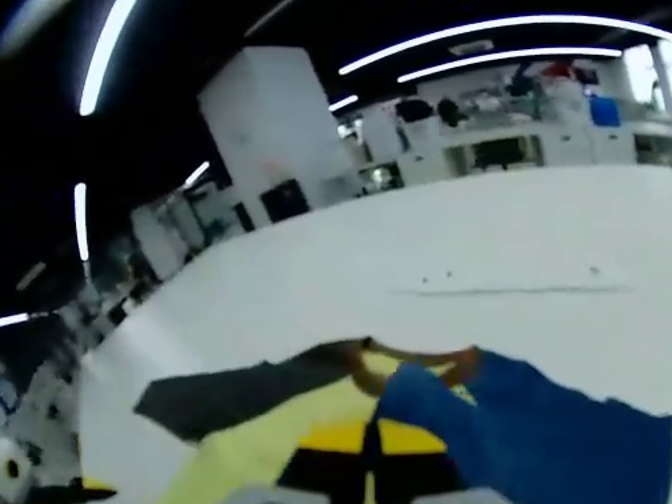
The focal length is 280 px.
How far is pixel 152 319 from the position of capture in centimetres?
89.6

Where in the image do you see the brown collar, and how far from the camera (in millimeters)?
(387, 359), 265 millimeters

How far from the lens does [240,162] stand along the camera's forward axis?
9.530 ft

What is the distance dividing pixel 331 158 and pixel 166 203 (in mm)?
4235

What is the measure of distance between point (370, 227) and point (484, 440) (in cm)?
59.7

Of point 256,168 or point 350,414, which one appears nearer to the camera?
point 350,414

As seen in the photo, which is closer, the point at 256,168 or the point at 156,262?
the point at 256,168

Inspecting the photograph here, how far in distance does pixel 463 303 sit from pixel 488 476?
213 mm

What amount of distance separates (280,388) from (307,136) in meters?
2.871

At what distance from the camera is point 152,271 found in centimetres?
473.7

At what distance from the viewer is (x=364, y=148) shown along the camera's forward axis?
7.920 feet

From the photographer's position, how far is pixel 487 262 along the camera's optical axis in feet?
1.170

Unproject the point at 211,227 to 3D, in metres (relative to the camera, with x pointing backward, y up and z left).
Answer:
(-5.424, 0.570, 2.590)

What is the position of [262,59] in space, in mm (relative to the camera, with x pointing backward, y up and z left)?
(-2398, 2071, 831)

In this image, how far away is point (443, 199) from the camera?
2.280 feet

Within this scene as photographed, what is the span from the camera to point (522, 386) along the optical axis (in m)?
0.167

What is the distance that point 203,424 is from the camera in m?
0.279

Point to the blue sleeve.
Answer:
(554, 446)

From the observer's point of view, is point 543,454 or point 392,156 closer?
point 543,454

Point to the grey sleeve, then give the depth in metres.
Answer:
[234, 392], 0.316 metres
